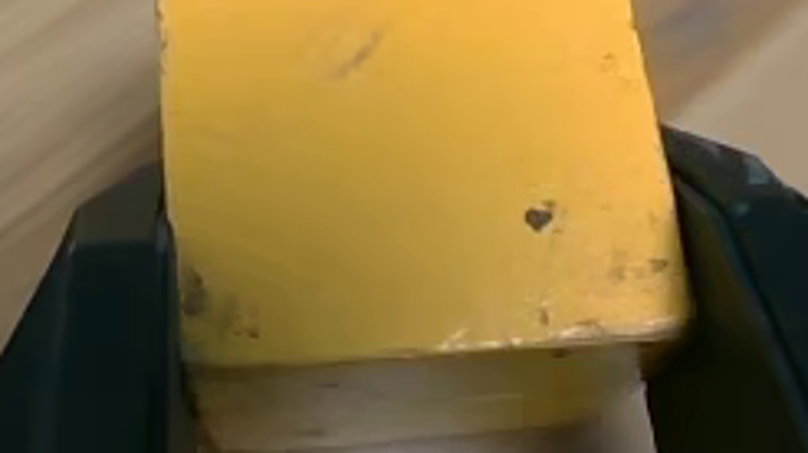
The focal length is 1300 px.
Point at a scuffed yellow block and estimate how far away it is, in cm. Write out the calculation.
Location: (415, 149)
Edges: (165, 207), (661, 155)
Size in pixels = √((661 - 165)² + (207 - 155)²) = 499 px
Physical size ≈ 4.1 cm
Distance from the camera = focal length × physical size / size in pixels = 1300 × 4.1 / 499 = 10.7 cm
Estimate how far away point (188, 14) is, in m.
0.114
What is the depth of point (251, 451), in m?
0.135
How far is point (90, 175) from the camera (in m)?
0.161
